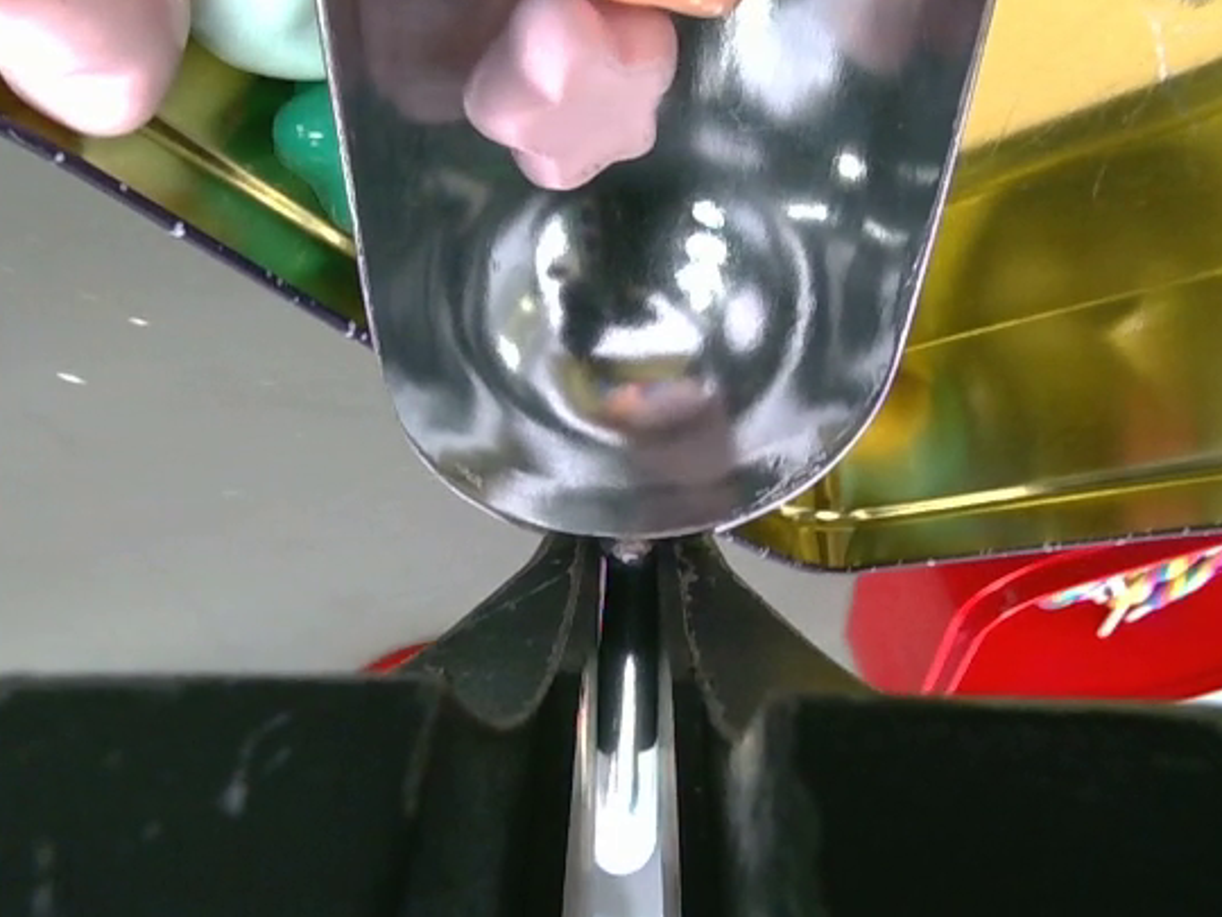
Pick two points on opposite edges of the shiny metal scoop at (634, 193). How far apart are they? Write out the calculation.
Actual span ≈ 6.2 cm
Endpoints: (349, 193), (942, 193)
Span in the image = 942 − 349 = 593 px
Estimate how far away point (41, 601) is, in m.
0.22
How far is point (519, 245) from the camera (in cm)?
10.2
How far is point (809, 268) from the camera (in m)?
0.10
